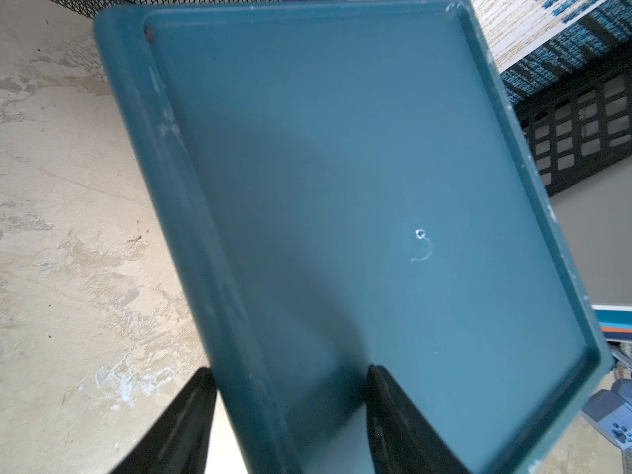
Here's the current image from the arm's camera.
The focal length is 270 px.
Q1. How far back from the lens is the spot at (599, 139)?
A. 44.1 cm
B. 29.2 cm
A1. B. 29.2 cm

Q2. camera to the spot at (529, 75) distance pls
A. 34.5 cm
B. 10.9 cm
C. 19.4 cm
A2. A. 34.5 cm

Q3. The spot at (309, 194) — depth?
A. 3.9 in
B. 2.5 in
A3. A. 3.9 in

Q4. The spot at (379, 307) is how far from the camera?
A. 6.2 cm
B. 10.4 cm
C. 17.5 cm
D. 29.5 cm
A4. B. 10.4 cm

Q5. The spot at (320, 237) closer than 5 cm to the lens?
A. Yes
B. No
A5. B. No

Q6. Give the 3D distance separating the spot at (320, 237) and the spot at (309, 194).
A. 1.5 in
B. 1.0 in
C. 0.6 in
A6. C. 0.6 in

